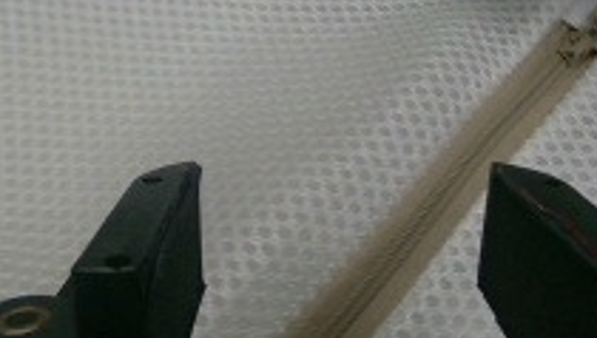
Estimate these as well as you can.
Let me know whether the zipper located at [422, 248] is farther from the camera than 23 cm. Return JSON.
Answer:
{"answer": false}
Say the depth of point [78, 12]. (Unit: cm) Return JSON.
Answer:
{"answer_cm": 18.0}
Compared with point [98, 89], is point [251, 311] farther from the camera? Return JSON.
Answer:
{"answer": false}
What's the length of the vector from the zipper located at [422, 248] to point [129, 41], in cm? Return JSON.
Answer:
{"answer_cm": 10.2}
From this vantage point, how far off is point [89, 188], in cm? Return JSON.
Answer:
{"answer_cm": 15.7}
